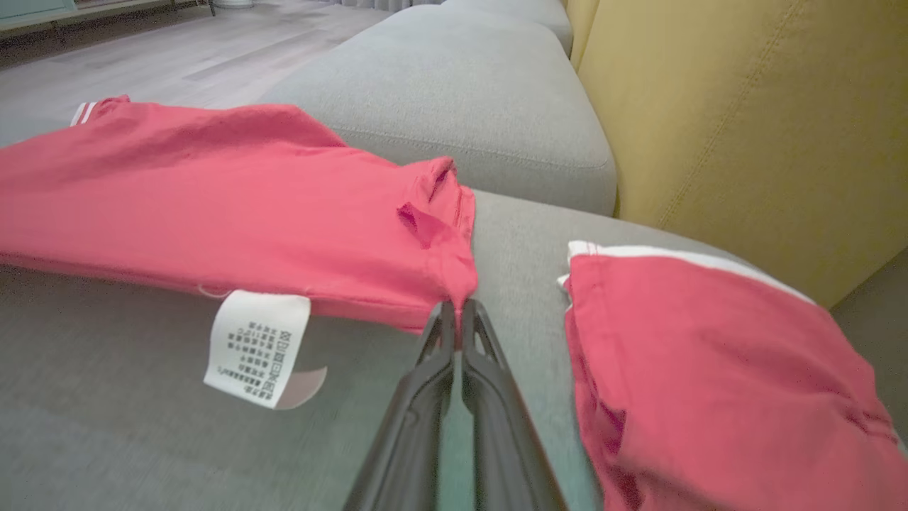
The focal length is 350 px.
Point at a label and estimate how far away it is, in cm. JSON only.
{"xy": [259, 320], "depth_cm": 10.0}
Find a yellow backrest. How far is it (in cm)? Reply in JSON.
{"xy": [748, 91], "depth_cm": 31.8}
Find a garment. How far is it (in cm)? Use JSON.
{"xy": [733, 416], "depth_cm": 13.3}
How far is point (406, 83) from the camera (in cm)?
52.0
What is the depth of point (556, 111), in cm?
53.2
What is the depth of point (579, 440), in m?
0.15
